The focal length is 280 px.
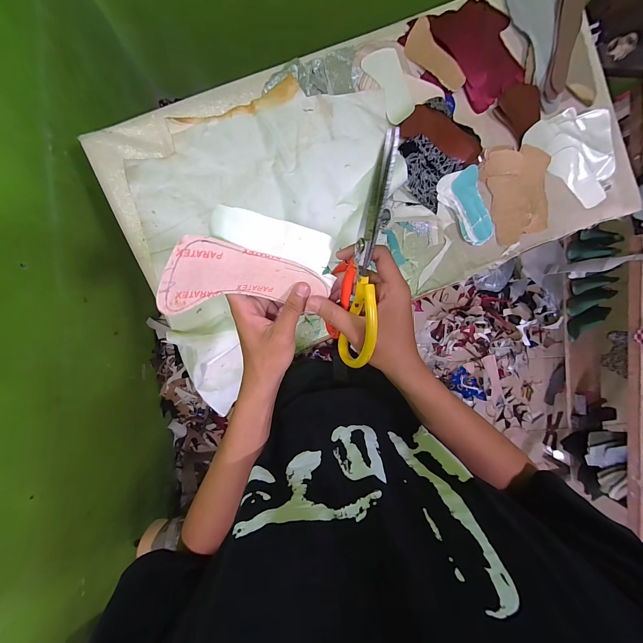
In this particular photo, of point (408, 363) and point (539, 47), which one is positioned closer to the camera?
point (408, 363)

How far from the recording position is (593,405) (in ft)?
4.274

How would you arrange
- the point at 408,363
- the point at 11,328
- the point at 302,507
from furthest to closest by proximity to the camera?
1. the point at 11,328
2. the point at 408,363
3. the point at 302,507

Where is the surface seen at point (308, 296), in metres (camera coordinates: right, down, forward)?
(-0.013, -0.026, 0.301)

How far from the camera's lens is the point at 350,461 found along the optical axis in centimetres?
26.6

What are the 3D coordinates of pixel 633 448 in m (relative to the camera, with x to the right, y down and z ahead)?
(1.080, 0.440, 0.961)

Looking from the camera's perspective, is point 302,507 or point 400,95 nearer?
point 302,507

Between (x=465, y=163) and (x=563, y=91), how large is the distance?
31.5 centimetres

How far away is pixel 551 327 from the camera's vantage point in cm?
155.7

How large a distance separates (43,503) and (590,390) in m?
2.028

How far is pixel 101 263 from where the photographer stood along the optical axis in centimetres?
90.6

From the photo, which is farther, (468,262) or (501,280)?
(501,280)

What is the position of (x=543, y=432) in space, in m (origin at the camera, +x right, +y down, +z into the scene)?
(1.272, 0.635, 1.594)

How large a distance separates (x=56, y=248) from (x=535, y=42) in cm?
124.8

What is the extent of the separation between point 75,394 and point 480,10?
1.387m

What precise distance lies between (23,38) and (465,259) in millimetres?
1132

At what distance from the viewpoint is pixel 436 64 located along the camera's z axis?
651 millimetres

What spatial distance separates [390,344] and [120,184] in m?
0.677

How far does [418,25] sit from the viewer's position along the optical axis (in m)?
0.643

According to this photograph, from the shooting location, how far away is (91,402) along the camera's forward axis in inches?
33.74

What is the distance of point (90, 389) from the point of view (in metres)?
0.854

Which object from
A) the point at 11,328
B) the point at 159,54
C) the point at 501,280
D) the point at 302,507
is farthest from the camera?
the point at 501,280

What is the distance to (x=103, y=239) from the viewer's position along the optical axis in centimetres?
90.8
